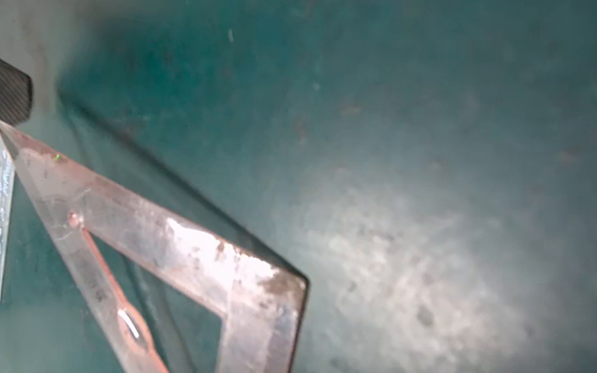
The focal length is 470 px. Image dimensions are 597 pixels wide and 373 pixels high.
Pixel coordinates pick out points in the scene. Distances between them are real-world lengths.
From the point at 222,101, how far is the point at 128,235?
50 mm

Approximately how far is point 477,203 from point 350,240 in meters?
0.020

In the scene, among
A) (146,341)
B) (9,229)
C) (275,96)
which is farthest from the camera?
(9,229)

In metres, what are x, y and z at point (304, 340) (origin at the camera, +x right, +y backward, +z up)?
(0.000, -0.087, -0.027)

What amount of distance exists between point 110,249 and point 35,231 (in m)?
0.064

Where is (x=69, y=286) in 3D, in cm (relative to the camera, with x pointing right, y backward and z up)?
(-8.2, -15.3, -3.3)

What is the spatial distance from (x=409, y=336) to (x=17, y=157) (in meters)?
0.164

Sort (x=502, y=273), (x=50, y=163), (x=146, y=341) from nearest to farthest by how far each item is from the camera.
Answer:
(x=502, y=273), (x=146, y=341), (x=50, y=163)

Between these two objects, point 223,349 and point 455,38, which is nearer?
point 455,38

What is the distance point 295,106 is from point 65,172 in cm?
9.8

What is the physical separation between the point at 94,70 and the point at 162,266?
0.201ft

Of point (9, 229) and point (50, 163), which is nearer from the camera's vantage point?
point (50, 163)

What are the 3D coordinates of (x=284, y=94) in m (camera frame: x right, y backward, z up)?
(-0.003, -0.087, 0.016)

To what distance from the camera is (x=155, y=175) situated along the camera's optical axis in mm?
114

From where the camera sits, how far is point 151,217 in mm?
116

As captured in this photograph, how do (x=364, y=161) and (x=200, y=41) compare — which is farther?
(x=200, y=41)

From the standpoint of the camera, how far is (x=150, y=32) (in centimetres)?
11.2

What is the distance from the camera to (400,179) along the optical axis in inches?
2.96

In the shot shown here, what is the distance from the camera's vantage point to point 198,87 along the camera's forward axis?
102mm

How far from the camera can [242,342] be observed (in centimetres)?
9.7

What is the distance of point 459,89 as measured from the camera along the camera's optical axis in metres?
0.069

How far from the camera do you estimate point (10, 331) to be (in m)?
0.208

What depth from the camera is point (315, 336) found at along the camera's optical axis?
0.086 metres
